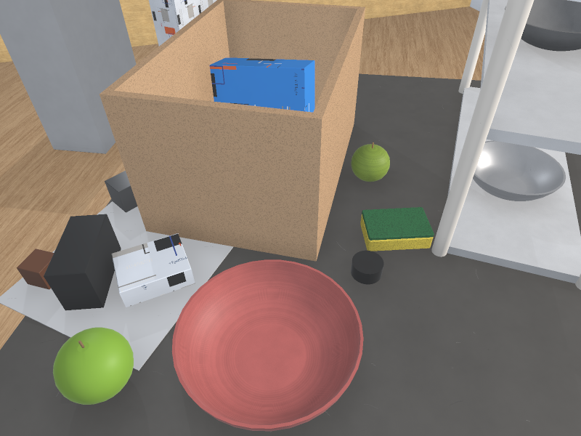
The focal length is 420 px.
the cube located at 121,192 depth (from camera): 64.3 cm
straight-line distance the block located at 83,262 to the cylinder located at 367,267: 34.7 cm
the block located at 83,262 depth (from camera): 49.9 cm
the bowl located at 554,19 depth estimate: 66.9 cm
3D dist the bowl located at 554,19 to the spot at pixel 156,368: 76.8 cm
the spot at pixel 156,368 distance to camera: 47.4 cm
